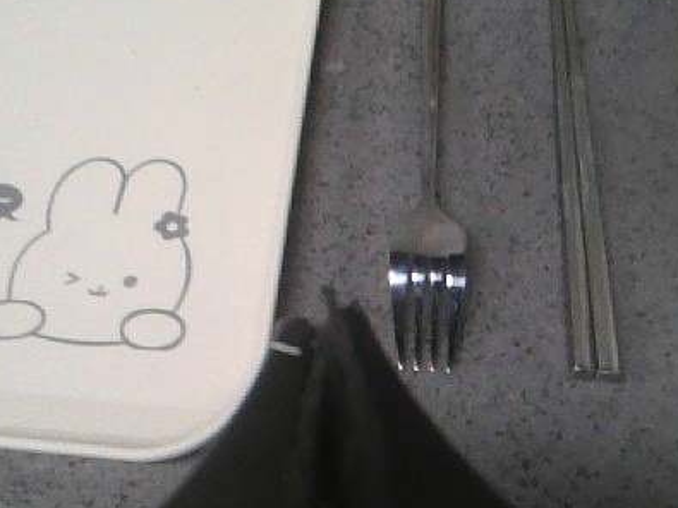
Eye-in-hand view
By how much, and which way, is the fork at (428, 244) off to the side of the gripper, in centimetres? Use signs: + is left.
=> -3.5
Report the distance the tray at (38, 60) lies ahead of the fingertips along the gripper's heading. In centimetres, please.
=> 22.9
how much further does the gripper need to advance to be level with the fork
In centimetres, please.
=> 15.1
